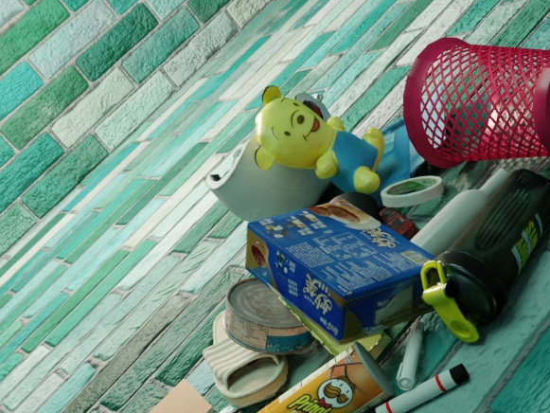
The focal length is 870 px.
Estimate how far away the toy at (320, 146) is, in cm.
135.8
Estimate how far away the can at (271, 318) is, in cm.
118.5
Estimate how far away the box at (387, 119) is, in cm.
142.2
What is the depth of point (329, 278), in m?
1.03
